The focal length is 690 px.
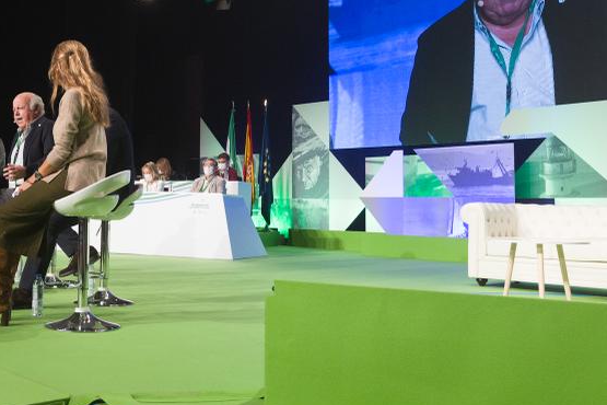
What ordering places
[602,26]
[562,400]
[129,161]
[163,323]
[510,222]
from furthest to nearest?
[602,26] > [510,222] > [129,161] > [163,323] > [562,400]

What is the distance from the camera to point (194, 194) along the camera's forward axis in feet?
24.2

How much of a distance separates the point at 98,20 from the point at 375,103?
5.19 meters

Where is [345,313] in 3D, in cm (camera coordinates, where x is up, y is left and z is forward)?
(-27, -10, 175)

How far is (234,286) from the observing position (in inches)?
194

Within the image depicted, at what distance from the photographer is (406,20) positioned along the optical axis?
337 inches

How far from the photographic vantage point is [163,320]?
3347 millimetres

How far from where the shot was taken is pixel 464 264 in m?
7.87

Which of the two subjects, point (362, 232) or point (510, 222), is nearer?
point (510, 222)

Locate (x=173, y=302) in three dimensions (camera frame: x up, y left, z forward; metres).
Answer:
(-0.58, 0.76, 4.00)

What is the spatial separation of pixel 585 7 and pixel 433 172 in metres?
2.41

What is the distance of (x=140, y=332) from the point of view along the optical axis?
9.79ft

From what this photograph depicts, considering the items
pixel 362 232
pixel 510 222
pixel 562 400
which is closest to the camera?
pixel 562 400

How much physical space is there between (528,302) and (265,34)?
929cm

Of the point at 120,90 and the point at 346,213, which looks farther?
the point at 120,90

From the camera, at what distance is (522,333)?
5.05 ft

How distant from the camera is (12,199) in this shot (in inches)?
112

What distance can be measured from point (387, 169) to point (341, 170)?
0.77 m

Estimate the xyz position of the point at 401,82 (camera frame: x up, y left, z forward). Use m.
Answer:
(1.50, -1.22, 8.62)

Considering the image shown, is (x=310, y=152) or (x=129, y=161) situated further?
(x=310, y=152)

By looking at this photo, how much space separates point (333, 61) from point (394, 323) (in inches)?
315

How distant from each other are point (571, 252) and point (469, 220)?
2.61 ft

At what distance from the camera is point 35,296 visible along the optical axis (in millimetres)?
3250
